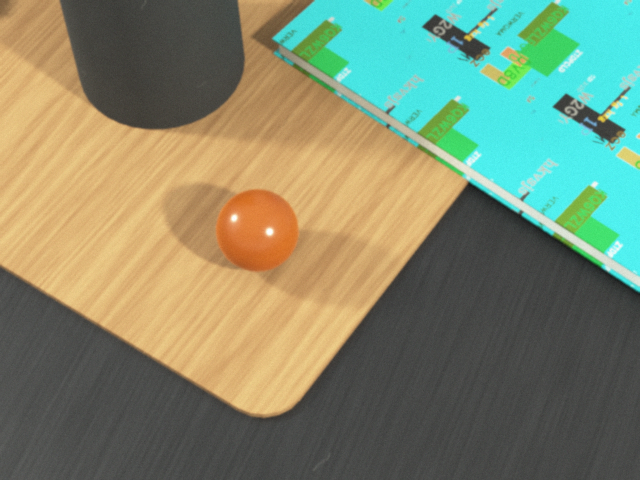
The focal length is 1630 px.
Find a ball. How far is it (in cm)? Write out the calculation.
Pixel: (257, 230)
Opposite edges: (216, 230), (298, 230)
Apparent size = 298 − 216 = 82 px
Actual size ≈ 3.0 cm
Depth = focal length × actual size / apparent size = 1630 × 3.0 / 82 = 59.6 cm
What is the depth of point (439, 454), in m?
0.570
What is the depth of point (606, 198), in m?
0.613
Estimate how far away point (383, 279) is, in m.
0.609
